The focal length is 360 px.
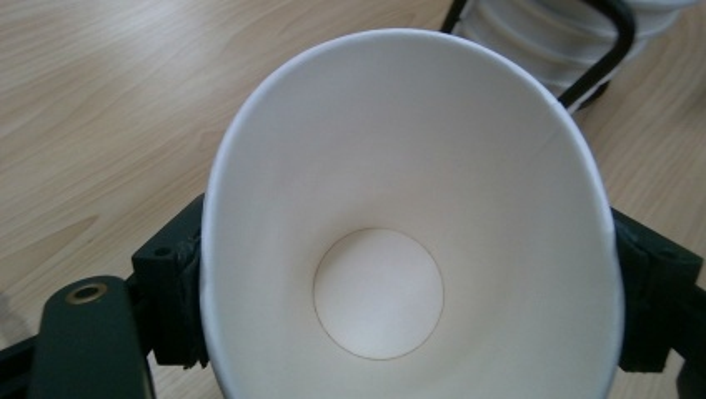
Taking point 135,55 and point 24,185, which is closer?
point 24,185

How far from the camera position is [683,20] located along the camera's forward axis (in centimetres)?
36.4

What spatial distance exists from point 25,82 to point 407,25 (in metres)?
0.265

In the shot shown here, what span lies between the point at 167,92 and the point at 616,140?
32.3 centimetres

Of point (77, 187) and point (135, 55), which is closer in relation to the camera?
point (77, 187)

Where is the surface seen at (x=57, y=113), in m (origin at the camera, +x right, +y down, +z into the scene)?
(-0.175, -0.051, 0.212)

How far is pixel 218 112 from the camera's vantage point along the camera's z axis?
0.230 m

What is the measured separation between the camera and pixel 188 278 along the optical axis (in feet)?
0.220

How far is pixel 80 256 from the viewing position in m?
0.179

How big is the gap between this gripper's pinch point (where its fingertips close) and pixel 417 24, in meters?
0.244

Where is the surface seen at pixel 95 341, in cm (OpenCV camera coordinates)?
(-3.8, 2.1, 5.3)

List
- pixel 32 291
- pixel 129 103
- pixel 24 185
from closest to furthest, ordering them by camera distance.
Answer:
pixel 32 291 < pixel 24 185 < pixel 129 103

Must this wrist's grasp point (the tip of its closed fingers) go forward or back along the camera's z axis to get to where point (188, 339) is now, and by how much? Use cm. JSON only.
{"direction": "back", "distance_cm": 4.5}

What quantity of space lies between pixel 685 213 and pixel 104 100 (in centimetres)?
39.2

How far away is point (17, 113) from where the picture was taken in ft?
0.682

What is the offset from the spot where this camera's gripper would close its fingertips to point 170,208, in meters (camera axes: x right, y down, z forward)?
(-0.109, -0.003, 0.083)

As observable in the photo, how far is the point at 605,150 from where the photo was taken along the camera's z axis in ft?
0.872

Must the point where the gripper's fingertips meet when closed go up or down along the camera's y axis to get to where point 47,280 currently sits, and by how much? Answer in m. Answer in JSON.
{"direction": "down", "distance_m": 0.031}

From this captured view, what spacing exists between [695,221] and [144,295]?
32.9 cm

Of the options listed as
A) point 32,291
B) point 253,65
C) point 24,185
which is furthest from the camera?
point 253,65

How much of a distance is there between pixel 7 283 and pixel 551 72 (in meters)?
0.266

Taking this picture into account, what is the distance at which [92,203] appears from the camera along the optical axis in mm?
191

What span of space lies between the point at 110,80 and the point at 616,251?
0.273m

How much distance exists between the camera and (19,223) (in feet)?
0.595

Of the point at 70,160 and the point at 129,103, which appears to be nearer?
the point at 70,160

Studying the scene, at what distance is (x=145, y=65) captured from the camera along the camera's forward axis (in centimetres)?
23.7

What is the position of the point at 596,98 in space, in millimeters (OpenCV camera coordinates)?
(193, -80, 283)
